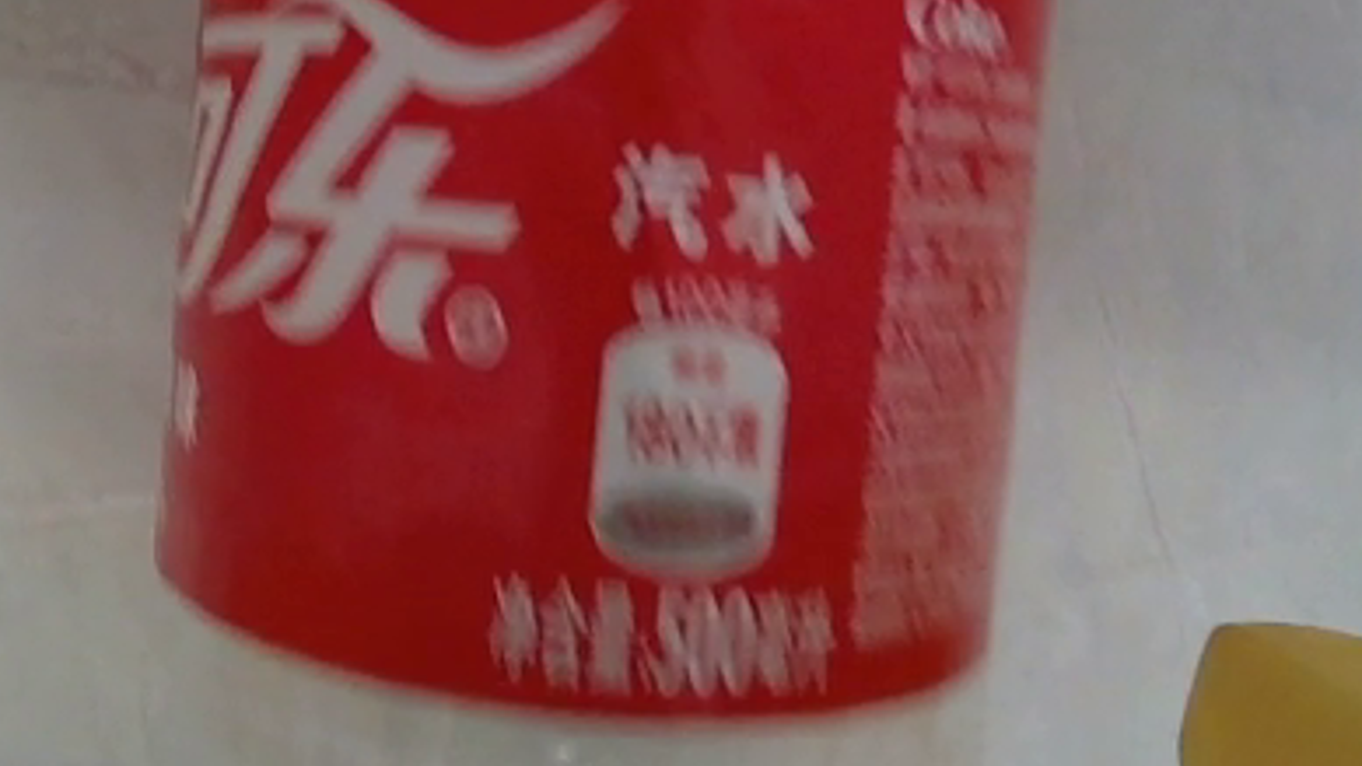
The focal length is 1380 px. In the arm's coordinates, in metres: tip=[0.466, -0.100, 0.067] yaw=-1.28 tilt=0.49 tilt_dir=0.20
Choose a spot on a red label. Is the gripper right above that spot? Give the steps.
Red label: at (600, 355)
Where the gripper would land: (502, 702)
Error right in the image ~ 0.004 m
Error up in the image ~ 0.025 m
Image right, in the arm's axes = (cos(yaw), sin(yaw)) = (cos(-1.28), sin(-1.28)) = (0.287, -0.958)
Image up, in the arm's axes = (-sin(yaw), cos(yaw)) = (0.958, 0.287)
Move = error right * image right + error up * image up = 0.004 * (0.287, -0.958) + 0.025 * (0.958, 0.287) = (0.025, 0.003) m
Goal = tip + move = (0.466, -0.100) + (0.025, 0.003) = (0.491, -0.097) m
Length of the move = sqrt(0.025**2 + 0.003**2) = 0.025 m
Lined up (within 0.02 m)? 0.025 >= 0.02, so no
